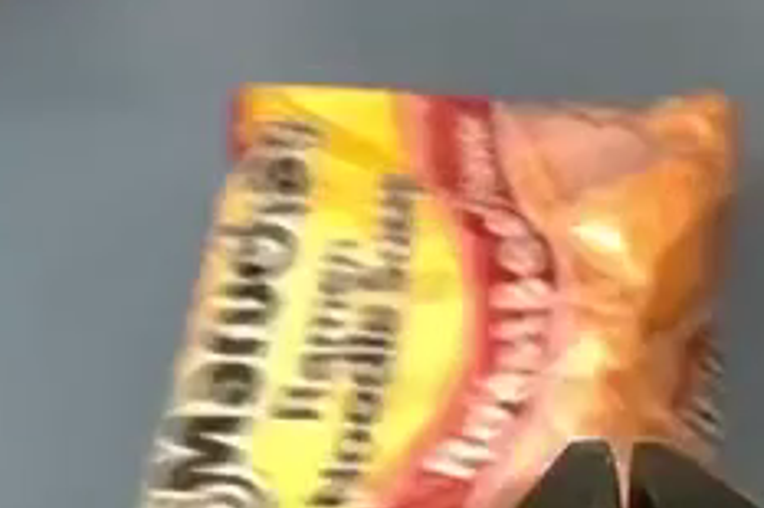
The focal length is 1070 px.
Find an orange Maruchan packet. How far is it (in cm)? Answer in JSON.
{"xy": [454, 312], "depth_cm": 18.4}
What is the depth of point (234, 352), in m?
0.18
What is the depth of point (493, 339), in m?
0.18
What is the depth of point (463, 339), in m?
0.18
